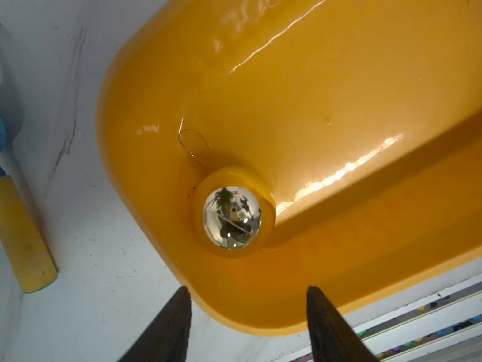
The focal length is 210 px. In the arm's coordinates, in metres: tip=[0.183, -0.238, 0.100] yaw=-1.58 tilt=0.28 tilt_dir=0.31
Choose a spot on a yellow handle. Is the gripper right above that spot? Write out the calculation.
Yellow handle: pixel (30, 259)
Where the gripper would land: (257, 252)
Error right in the picture ≈ -0.205 m
Error up in the picture ≈ -0.032 m
Picture right, in the arm's axes = (cos(yaw), sin(yaw)) = (cos(-1.58), sin(-1.58)) = (-0.009, -1.000)
Picture up, in the arm's axes = (-sin(yaw), cos(yaw)) = (1.000, -0.009)
Move = error right × picture right + error up × picture up = -0.205 × (-0.009, -1.000) + (-0.032) × (1.000, -0.009) = (-0.030, 0.205) m
New position = tip + move = (0.183, -0.238) + (-0.030, 0.205) = (0.153, -0.033) m
Distance to move = √((-0.030)² + 0.205²) = 0.207 m
Lined up (within 0.02 m)? 0.207 ≥ 0.02, so no
